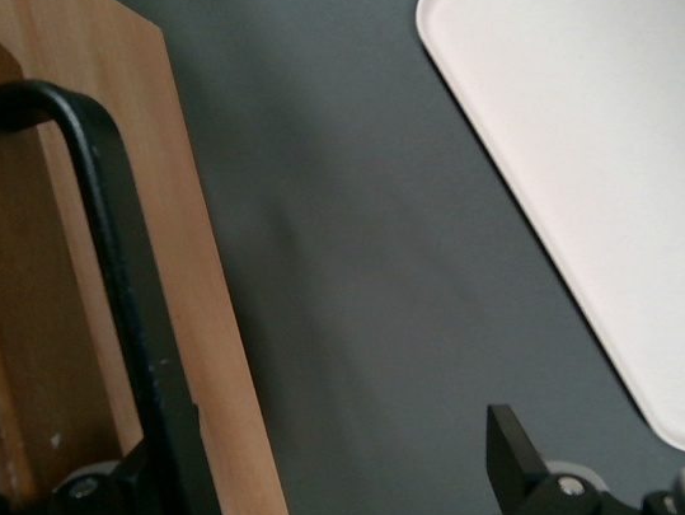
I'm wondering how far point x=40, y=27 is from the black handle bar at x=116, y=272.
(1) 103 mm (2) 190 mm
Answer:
(1) 103 mm
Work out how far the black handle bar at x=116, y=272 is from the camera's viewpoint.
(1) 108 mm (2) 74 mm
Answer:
(1) 108 mm
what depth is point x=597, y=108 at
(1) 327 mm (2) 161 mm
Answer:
(1) 327 mm
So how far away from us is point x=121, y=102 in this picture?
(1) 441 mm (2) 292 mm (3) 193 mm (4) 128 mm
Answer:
(3) 193 mm
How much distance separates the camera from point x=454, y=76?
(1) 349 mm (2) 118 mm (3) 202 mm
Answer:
(1) 349 mm
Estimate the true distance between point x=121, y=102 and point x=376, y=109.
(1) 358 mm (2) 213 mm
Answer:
(2) 213 mm
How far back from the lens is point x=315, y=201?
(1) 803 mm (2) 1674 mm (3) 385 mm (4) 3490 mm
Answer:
(3) 385 mm
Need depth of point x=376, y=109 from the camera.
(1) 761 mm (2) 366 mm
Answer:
(2) 366 mm
